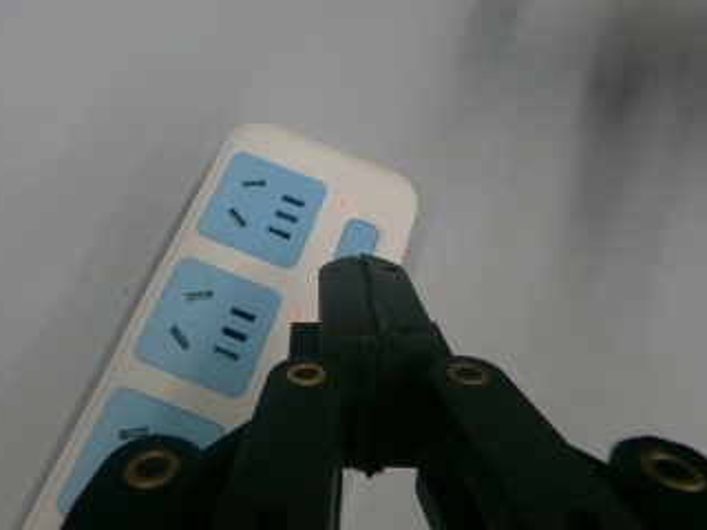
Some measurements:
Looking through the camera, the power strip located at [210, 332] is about 14 cm away.
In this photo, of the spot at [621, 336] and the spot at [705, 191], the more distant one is the spot at [705, 191].
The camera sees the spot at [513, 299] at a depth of 20 cm.
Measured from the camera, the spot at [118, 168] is 18 cm away.
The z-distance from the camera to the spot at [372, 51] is 23 cm.
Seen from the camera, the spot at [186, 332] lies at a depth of 14 cm.
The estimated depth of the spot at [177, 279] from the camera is 14 cm.
